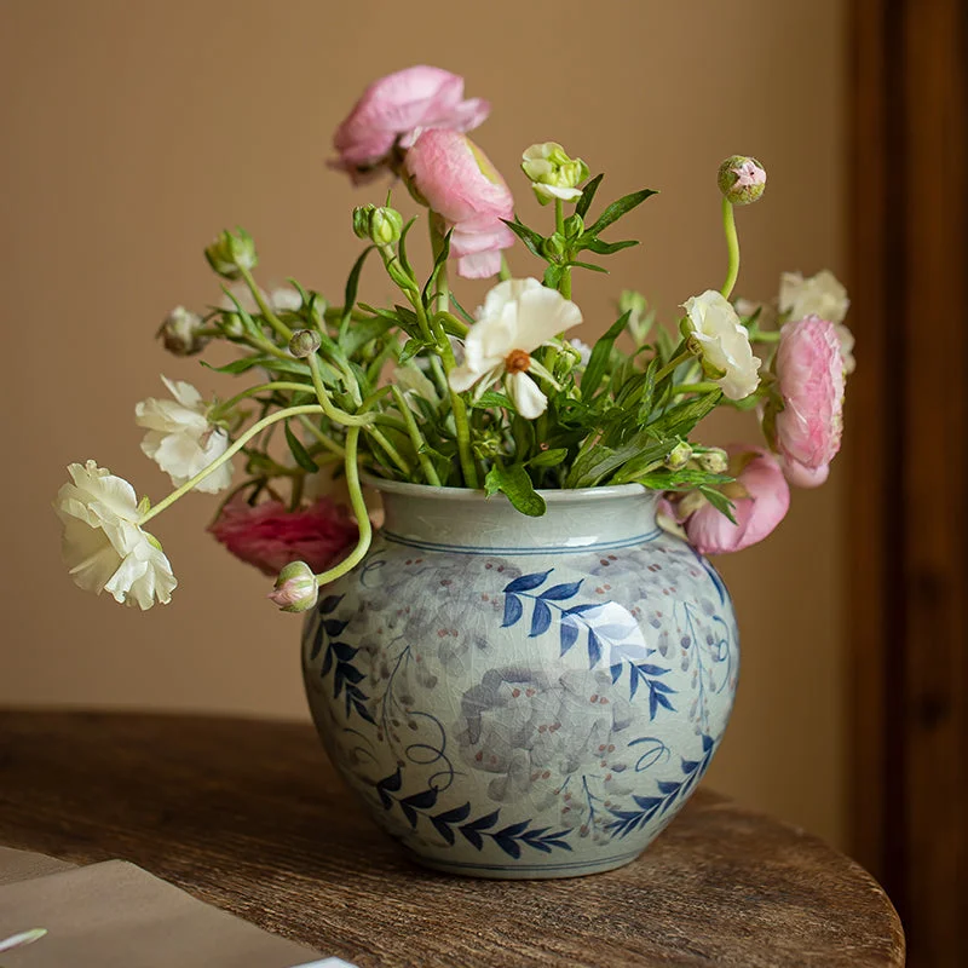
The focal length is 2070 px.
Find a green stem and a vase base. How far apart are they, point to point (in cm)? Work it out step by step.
Green stem: at (228, 456), depth ≈ 82.1 cm
Vase base: at (524, 869), depth ≈ 87.2 cm
Offset across the image ≈ 21.0 cm
Depth offset = 87.2 - 82.1 = 5.1 cm
Distance = sqrt(offset across the image^2 + depth offset^2) = sqrt(21.0^2 + 5.1^2) = 21.6 cm
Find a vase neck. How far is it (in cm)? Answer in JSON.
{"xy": [512, 525], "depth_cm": 85.2}
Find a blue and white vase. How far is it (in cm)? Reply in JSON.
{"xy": [524, 678], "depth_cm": 82.9}
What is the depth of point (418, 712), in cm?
83.9
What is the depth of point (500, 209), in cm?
83.3
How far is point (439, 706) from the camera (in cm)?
83.5
